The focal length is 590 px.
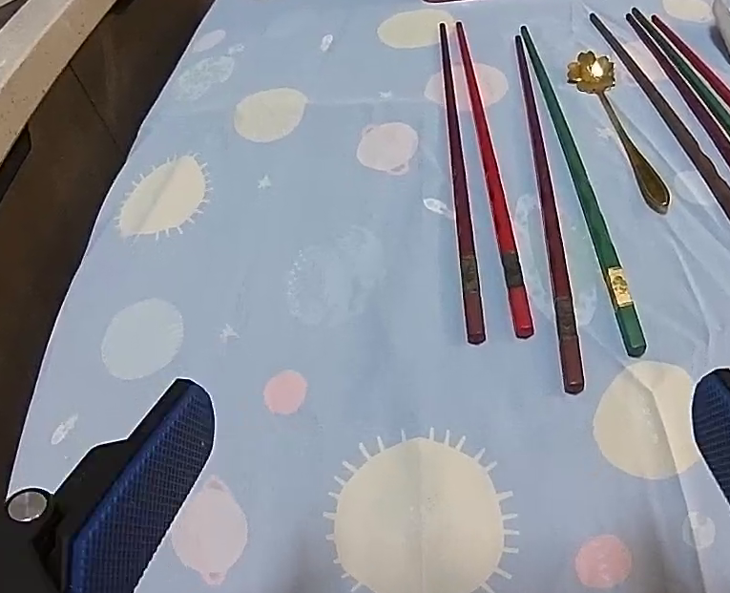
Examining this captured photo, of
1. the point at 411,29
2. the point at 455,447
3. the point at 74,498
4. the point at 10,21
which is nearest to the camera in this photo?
the point at 74,498

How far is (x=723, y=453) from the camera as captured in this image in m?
0.094

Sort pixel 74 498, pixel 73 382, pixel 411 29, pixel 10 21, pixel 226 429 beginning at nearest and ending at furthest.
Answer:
pixel 74 498 < pixel 226 429 < pixel 73 382 < pixel 411 29 < pixel 10 21

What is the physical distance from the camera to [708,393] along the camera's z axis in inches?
3.98

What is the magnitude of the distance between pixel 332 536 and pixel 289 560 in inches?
0.75

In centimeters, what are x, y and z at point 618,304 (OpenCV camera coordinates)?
(10.0, 0.5, 21.8)

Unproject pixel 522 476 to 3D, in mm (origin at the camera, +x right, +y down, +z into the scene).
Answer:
(53, 65, 197)

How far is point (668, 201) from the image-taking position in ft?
0.782

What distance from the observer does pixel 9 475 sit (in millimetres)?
373

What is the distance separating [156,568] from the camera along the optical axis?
20.9 centimetres

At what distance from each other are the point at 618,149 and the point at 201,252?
0.221 metres

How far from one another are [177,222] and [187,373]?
0.322 feet

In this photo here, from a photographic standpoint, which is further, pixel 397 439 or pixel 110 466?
pixel 397 439

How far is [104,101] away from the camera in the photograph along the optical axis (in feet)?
1.757

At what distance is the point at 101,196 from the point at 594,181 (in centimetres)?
45.9

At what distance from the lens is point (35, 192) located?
0.430 metres

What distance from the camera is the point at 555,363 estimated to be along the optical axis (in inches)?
8.56

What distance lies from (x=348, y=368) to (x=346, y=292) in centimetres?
3.8

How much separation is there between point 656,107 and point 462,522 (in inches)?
9.21

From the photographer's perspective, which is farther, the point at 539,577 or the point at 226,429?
the point at 226,429

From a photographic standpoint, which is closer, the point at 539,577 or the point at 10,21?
the point at 539,577

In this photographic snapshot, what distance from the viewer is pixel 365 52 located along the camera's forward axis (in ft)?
1.201

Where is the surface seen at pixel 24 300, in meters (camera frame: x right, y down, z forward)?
(-0.273, 0.013, 0.414)
